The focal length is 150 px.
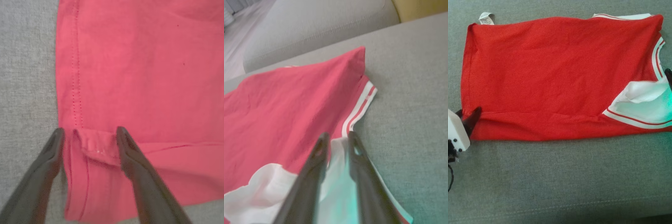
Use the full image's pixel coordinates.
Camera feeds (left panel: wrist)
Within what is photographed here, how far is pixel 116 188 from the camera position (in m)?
0.105

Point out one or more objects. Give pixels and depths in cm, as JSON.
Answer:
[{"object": "garment", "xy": [171, 77], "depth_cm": 15.3}]

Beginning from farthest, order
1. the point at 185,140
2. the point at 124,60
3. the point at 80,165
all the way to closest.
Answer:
the point at 185,140 > the point at 124,60 > the point at 80,165

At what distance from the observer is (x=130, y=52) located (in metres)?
0.129

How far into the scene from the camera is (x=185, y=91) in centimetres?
15.8

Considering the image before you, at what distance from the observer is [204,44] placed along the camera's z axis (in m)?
0.185

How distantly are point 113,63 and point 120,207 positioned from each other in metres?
0.107

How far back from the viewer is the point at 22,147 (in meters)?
0.088

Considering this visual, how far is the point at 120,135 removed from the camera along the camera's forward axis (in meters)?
0.098

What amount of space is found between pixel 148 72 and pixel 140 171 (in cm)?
9.2

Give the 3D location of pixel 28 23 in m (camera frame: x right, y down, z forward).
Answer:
(-0.059, -0.064, 0.103)

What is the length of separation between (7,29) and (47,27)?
2.8cm

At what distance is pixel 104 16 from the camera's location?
0.399 feet

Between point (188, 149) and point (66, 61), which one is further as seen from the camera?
point (188, 149)

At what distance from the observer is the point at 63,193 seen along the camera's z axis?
95 mm

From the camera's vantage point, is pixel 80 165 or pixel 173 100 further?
pixel 173 100

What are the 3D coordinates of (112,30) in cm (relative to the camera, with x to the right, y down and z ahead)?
(0.0, -6.5, 12.4)

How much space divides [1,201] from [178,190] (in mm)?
134
